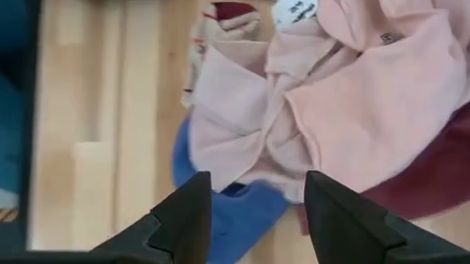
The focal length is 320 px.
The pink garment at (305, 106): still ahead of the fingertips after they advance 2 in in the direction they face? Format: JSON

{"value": true}

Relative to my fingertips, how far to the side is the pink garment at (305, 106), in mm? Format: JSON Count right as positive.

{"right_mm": 41}

